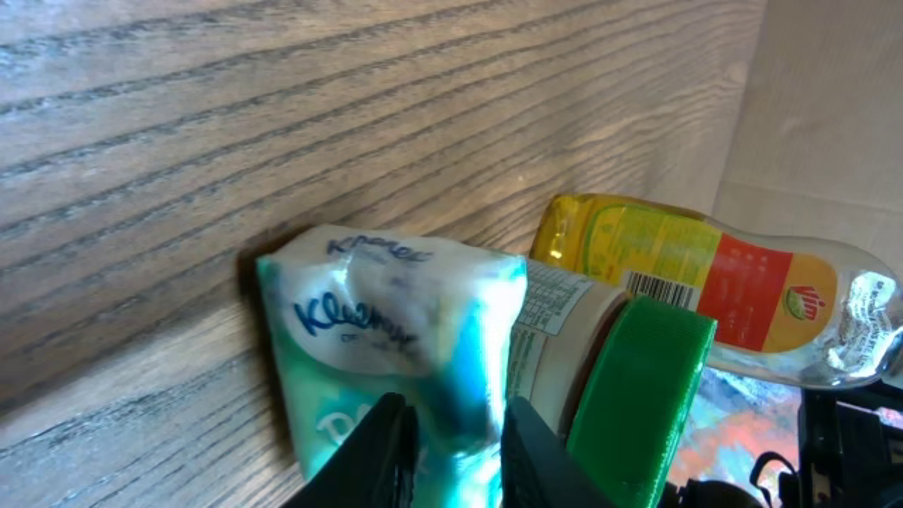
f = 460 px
**Question:** Is nudging the barcode to the left in the camera frame the way to close the gap between it and the gripper?
**Answer:** yes

**Question:** Is a small rightward camera yaw a good way to centre the barcode?
**Answer:** yes

**Question:** A gripper starting at the camera moves straight at a fixed speed. Which of the barcode or the mint-green plastic wipes pack takes more time to reach?
**Answer:** the barcode

